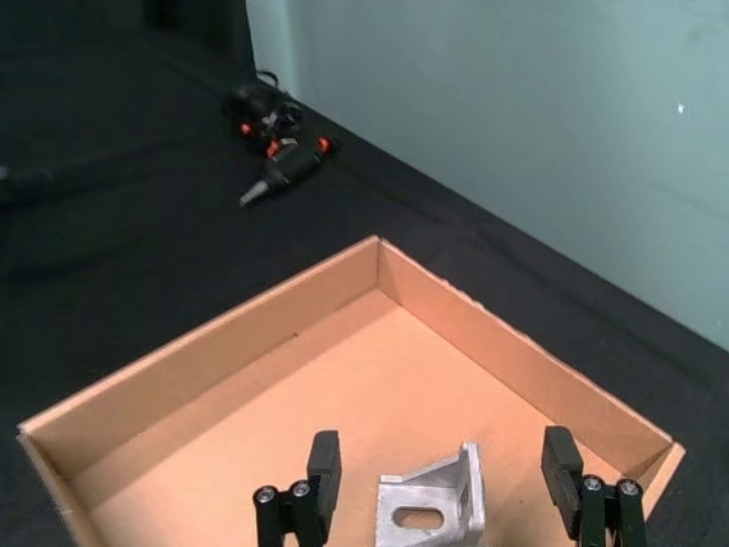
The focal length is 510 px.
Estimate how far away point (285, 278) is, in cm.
33.9
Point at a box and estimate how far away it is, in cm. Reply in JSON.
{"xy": [367, 346], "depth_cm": 29.8}
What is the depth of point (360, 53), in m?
0.84
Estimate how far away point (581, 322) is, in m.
0.33
